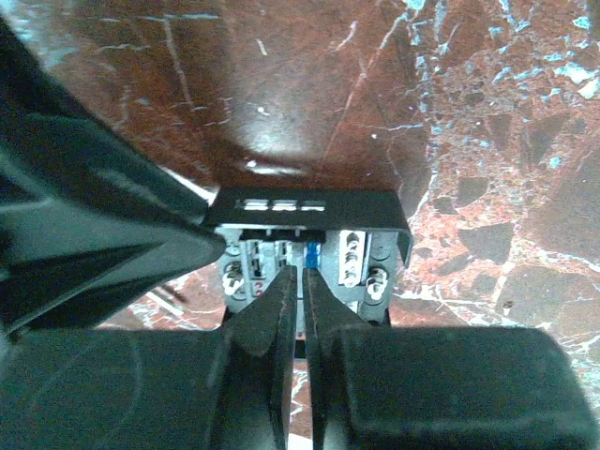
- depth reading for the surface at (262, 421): 6 cm.
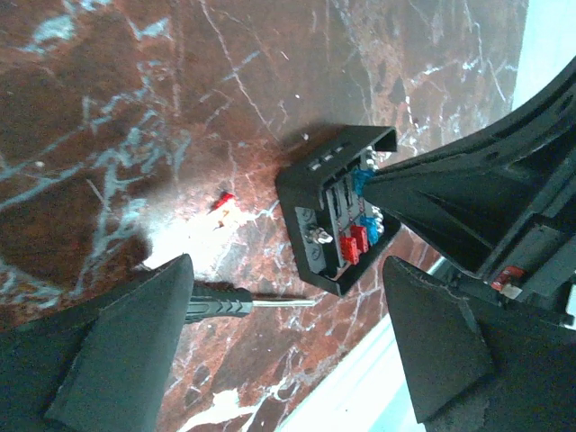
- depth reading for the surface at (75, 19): 12 cm.
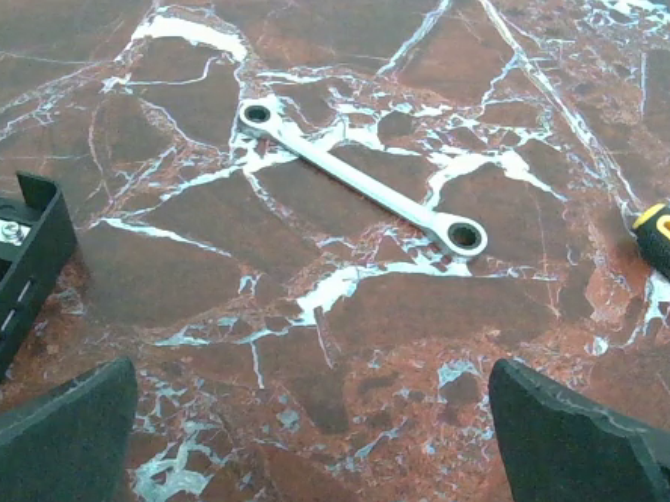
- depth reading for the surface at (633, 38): 41 cm.
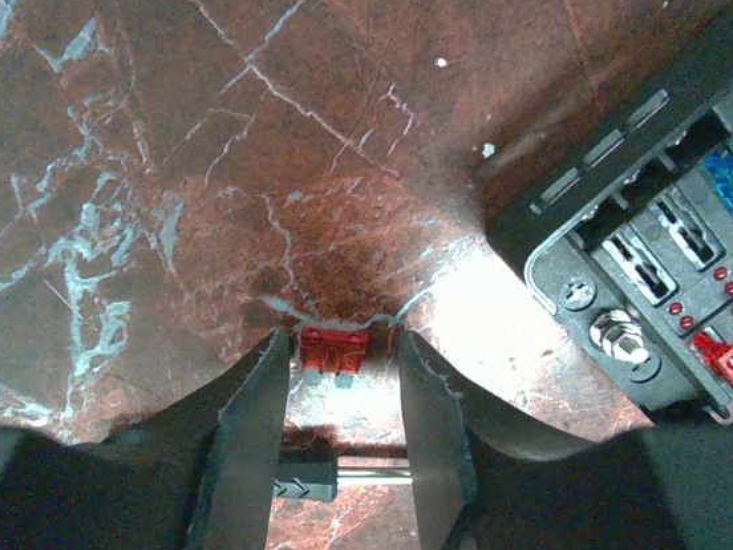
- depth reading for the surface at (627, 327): 13 cm.
